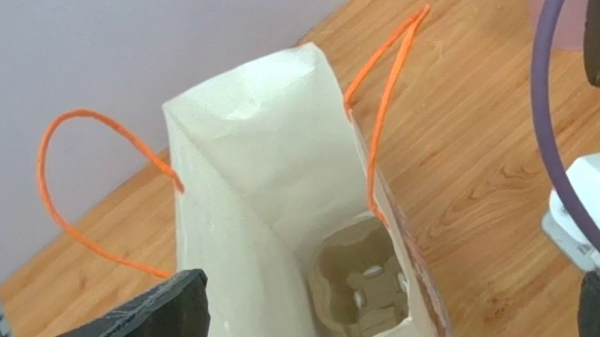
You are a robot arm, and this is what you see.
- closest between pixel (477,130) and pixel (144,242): pixel (477,130)
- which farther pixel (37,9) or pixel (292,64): pixel (37,9)
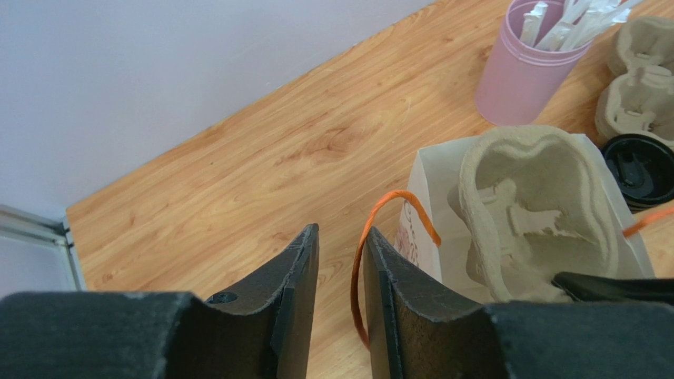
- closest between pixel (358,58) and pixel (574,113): pixel (574,113)
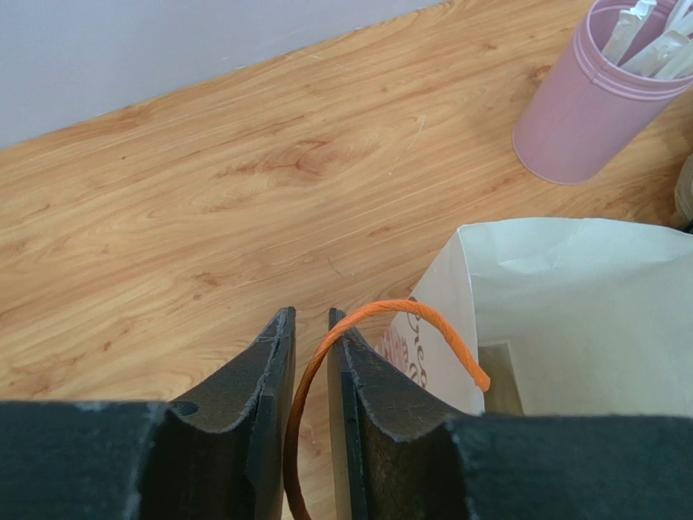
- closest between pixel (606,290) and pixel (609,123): pixel (606,290)
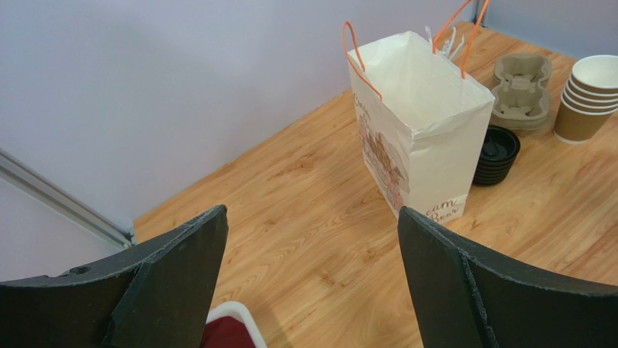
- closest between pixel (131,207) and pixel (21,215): pixel (21,215)
